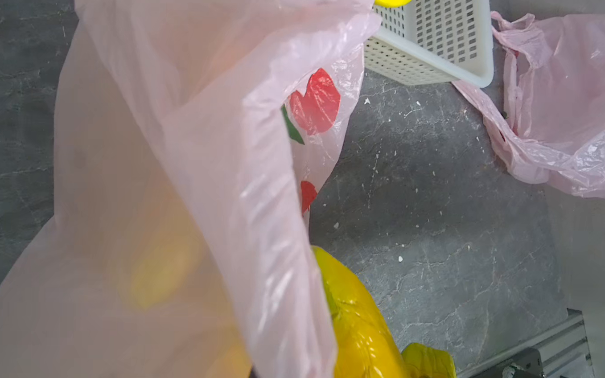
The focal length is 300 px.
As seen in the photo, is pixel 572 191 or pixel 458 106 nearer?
pixel 458 106

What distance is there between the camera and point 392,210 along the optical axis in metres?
0.417

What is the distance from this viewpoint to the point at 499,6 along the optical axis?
68.1 centimetres

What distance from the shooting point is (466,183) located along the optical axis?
51.6cm

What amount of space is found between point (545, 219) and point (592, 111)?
0.218m

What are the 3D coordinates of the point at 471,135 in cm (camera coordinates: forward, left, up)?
(54.2, -29.8, 9.2)

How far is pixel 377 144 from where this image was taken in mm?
414

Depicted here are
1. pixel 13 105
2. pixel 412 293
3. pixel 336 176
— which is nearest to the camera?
pixel 13 105

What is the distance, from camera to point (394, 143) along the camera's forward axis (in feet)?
1.417

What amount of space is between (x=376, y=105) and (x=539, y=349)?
0.506 meters

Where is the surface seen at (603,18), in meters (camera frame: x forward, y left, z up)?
(0.543, -0.544, 0.290)

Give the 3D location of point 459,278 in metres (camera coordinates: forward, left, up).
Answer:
(0.479, -0.235, -0.124)

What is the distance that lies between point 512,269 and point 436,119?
0.953ft

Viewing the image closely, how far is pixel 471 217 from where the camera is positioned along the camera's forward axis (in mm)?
513

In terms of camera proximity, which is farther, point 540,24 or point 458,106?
point 540,24

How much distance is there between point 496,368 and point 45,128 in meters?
0.632

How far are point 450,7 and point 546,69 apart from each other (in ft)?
1.073

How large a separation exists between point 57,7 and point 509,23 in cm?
78.9

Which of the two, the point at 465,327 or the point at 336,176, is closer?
the point at 336,176

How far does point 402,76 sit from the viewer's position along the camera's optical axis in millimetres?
418

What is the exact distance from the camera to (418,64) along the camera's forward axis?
0.360m

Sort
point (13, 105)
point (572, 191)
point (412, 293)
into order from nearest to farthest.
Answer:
point (13, 105) → point (412, 293) → point (572, 191)

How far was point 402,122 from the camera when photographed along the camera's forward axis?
447 mm
